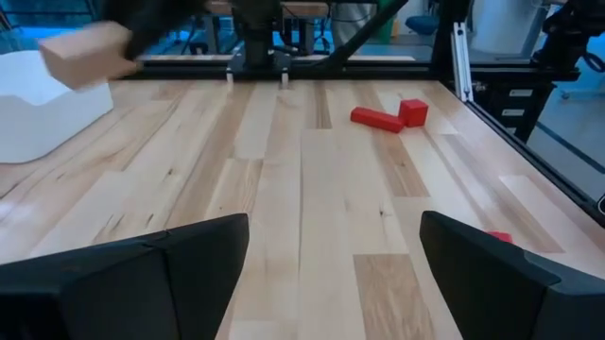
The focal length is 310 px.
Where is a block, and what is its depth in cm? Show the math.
Pixel: (85, 60)
Edge pixels: (82, 30), (97, 82)
Apparent size = sqrt((97 - 82)**2 + (82 - 30)**2) = 54 px
Physical size ~ 3.9 cm
Distance from the camera = focal length * physical size / apparent size = 310 * 3.9 / 54 = 22.4 cm
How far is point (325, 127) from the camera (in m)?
0.44
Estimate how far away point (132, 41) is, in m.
0.24
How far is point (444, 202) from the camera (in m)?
0.30
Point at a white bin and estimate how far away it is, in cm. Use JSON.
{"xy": [47, 111], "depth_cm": 36.8}
